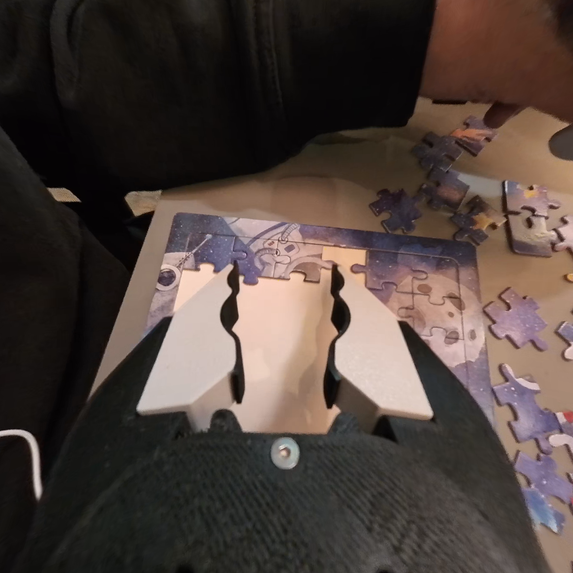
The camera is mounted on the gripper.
i need the depth for the point at column 195, row 414
Tell me briefly.
6.3 centimeters.
Determine whether the point at column 464, row 233 or the point at column 409, row 522 is closer to the camera. Tell me briefly.
Pretty sure it's the point at column 409, row 522.
Which is further into the scene, the point at column 231, row 524 or the point at column 48, row 418? Tell me briefly.
Probably the point at column 48, row 418.
Quick one: depth of the point at column 570, row 33? Tell me briefly.
The point at column 570, row 33 sits about 9.9 centimeters away.
I'm wondering how far the point at column 570, row 33 is from the point at column 409, row 522. Tell me briefly.
My estimate is 18.3 centimeters.
What's the camera depth reading for the point at column 405, row 538? Tell me briefly.
Its depth is about 4.0 centimeters.
In the actual world, the point at column 48, row 418 is how far from the point at column 231, row 524? Tell me briefly.
Estimated: 14.5 centimeters.
Tell me how far it is between the point at column 195, row 414 and the point at column 405, row 538. Tell me briefly.
5.0 centimeters
